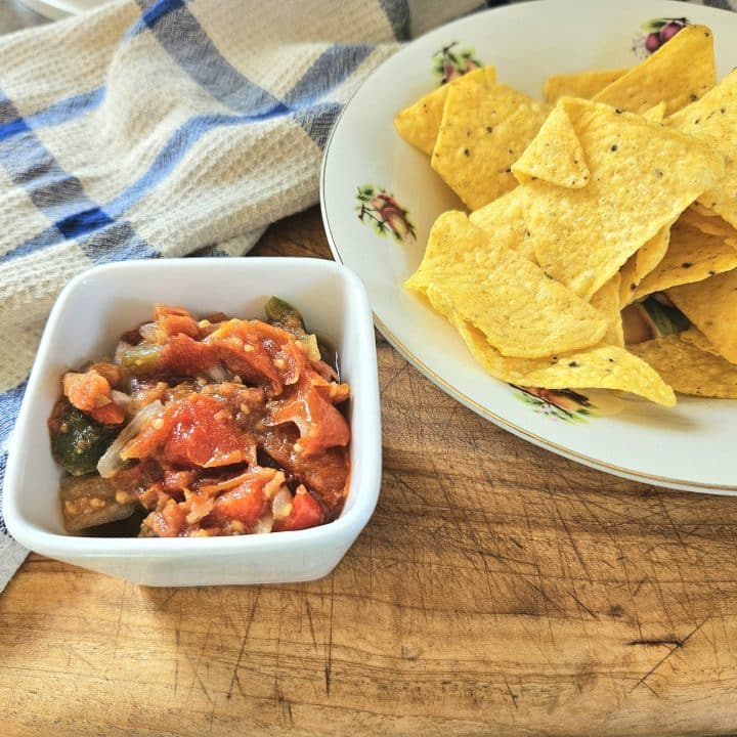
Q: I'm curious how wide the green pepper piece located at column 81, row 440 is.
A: 1.4 centimetres
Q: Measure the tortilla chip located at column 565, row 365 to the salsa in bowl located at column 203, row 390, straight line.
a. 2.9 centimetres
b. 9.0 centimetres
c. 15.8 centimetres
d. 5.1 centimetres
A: b
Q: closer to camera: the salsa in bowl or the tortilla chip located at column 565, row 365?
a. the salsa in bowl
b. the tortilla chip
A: a
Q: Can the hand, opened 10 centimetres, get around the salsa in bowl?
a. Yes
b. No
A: a
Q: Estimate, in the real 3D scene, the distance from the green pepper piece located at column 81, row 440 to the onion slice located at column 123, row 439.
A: 0.8 centimetres
